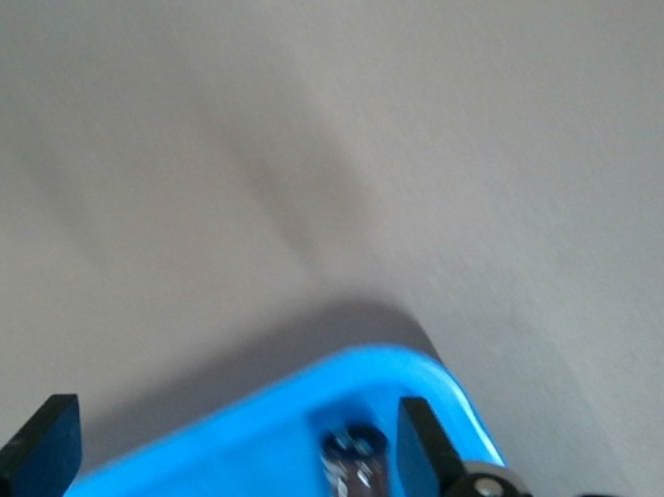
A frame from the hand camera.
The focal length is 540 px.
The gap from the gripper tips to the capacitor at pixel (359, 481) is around 0.082 metres.
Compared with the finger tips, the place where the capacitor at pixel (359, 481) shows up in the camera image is lower.
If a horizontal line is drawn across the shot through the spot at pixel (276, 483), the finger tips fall above it.
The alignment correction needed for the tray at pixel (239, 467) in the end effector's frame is 0.005 metres to the left and 0.060 metres down.
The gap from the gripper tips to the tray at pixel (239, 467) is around 0.103 metres.
